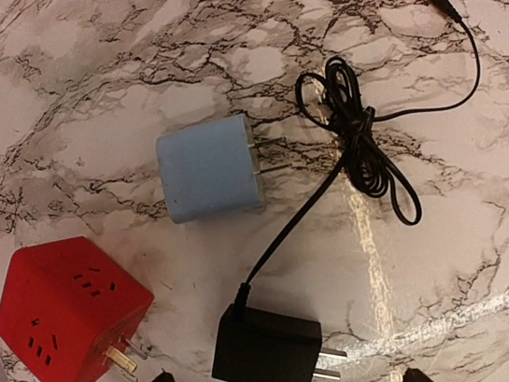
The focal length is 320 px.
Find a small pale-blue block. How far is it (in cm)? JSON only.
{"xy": [205, 159], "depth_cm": 12.9}
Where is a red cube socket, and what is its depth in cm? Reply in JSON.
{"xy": [72, 304], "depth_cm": 11.1}
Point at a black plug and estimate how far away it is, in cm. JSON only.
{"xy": [267, 351], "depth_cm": 13.9}
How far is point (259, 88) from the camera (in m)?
0.151
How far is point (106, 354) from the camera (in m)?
0.131
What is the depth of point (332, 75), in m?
0.132
